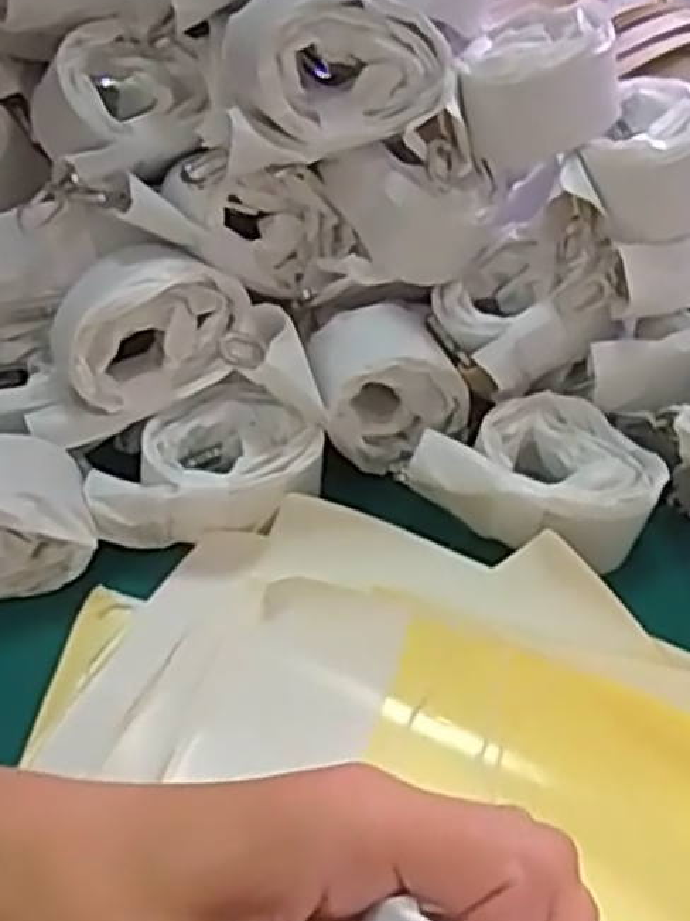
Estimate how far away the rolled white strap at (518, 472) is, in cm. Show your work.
Edge pixels: (422, 435), (627, 557)
Real size ≈ 11.9 cm
Size in pixels = √((627 - 422)² + (557 - 435)²) = 239 px
Focal length ≈ 1080 px
Depth = focal length · real size / size in pixels = 1080 · 11.9 / 239 = 53.8 cm
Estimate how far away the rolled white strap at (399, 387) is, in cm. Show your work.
Edge pixels: (334, 315), (405, 461)
Real size ≈ 8.4 cm
Size in pixels = √((405 - 334)² + (461 - 315)²) = 162 px
Depth = focal length · real size / size in pixels = 1080 · 8.4 / 162 = 56.0 cm
